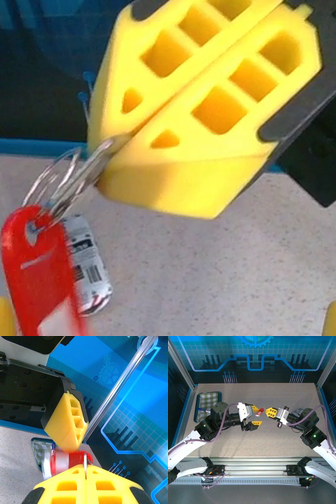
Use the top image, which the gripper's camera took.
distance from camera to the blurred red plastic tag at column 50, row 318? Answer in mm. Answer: It's roughly 98 mm from the lens.
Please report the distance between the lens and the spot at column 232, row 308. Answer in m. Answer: Somewhere near 0.540 m.
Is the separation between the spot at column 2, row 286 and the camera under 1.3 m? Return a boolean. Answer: true
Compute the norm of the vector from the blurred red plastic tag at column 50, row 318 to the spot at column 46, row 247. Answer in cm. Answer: My estimate is 1.5 cm.
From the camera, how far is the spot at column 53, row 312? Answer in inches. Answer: 3.9 in or so.
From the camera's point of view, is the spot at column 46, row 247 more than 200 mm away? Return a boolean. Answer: false
